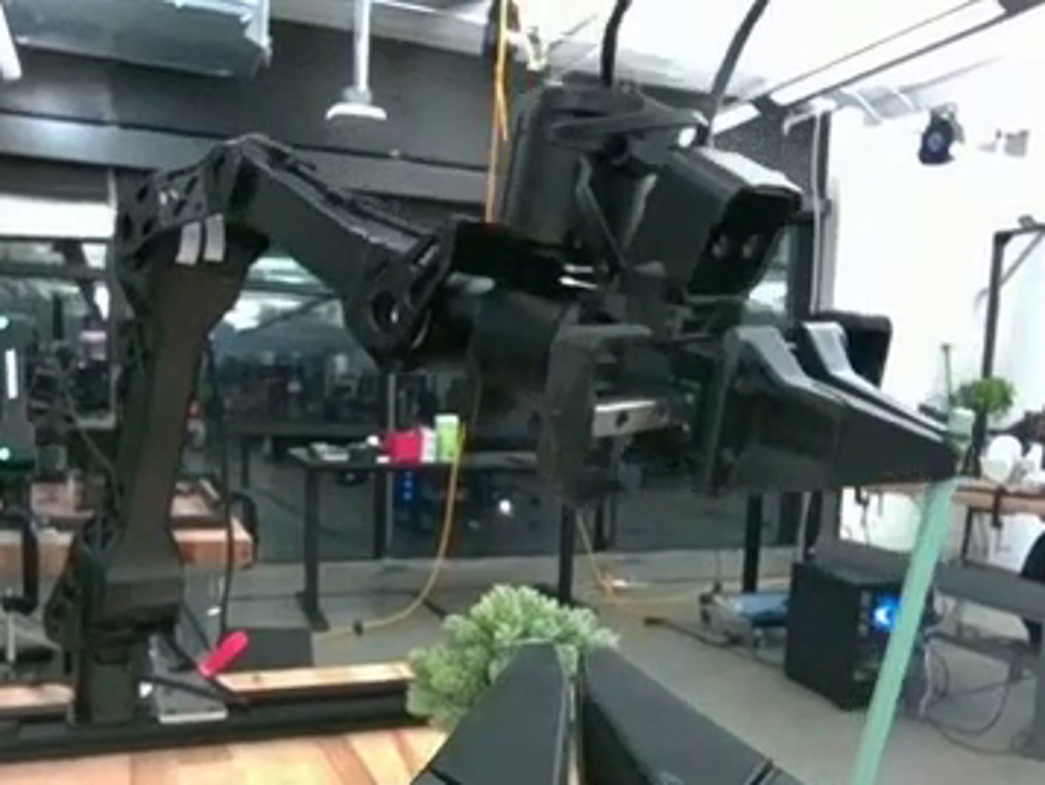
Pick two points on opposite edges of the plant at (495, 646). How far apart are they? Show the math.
Real span ≈ 12.0 cm
Endpoints: (415, 681), (585, 609)
Span in pixels = √((585 - 415)² + (681 - 609)²) = 185 px
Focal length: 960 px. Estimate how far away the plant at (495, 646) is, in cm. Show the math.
Distance = focal length × real span / span in pixels = 960 × 12.0 / 185 = 62.3 cm
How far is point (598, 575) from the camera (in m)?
5.288
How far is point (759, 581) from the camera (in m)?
4.965
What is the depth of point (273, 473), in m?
4.689
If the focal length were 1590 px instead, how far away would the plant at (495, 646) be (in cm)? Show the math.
Distance = focal length × real span / span in pixels = 1590 × 12.0 / 185 = 103.1 cm
